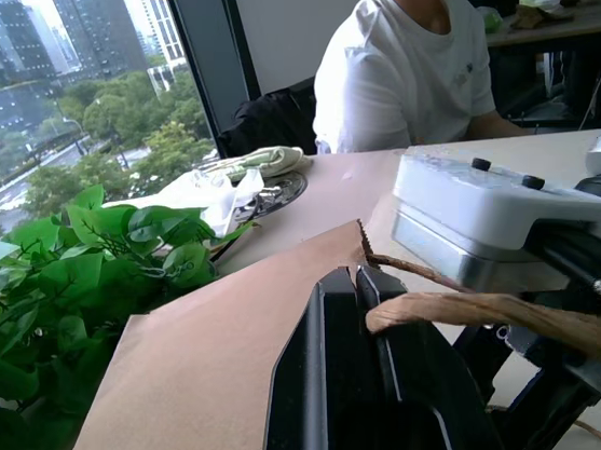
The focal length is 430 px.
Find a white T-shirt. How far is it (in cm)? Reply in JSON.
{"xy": [401, 75], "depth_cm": 80.4}
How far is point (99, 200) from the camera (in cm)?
42.9
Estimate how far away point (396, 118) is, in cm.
80.9
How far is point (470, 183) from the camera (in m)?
0.109
